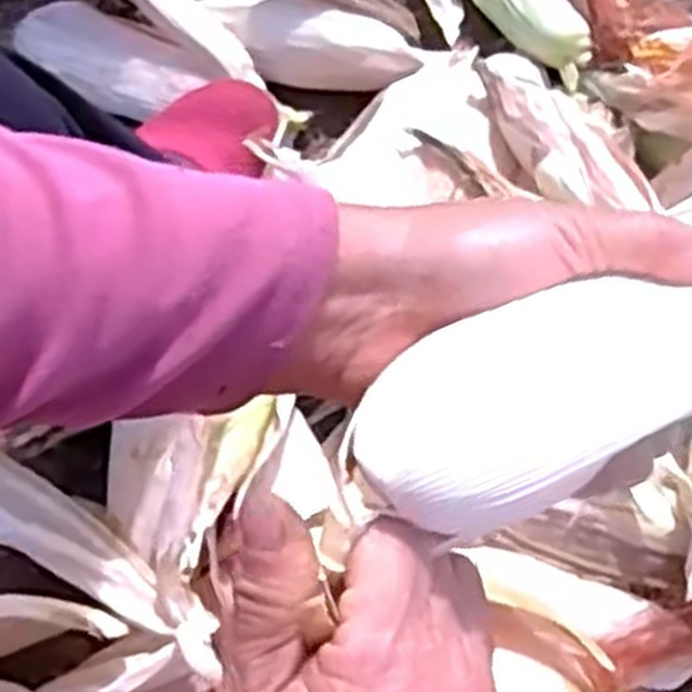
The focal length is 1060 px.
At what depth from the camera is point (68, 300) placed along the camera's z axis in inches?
11.14

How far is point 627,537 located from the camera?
71.6 centimetres

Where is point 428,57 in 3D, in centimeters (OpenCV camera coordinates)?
(6.7, -23.2, 83.9)

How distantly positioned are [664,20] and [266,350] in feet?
2.101

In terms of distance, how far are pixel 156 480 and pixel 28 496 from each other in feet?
0.281

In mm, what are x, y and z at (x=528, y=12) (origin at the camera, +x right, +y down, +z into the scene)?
(146, -268, 831)

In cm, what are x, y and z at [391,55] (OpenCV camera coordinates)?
(3.6, -22.9, 82.5)

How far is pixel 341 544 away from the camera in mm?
284

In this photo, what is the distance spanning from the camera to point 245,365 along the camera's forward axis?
0.312 meters

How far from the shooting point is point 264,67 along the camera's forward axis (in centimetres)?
82.2

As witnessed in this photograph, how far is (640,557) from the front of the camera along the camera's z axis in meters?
0.721

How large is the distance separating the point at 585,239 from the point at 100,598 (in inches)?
18.81

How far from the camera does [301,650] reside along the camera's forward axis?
11.08 inches

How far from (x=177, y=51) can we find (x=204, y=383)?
0.599 metres

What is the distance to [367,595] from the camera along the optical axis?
27.7 centimetres

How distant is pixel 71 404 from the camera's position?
306 mm
